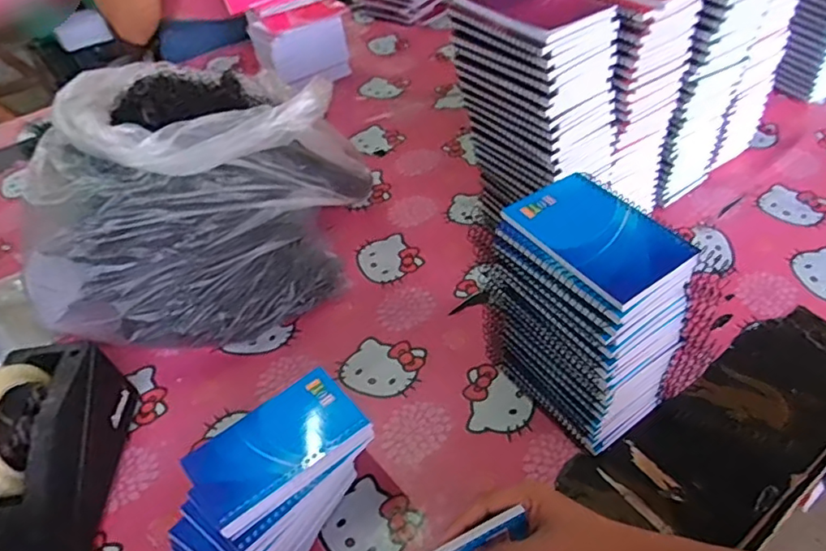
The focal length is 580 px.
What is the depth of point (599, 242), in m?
0.427
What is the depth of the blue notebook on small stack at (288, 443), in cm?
46.9
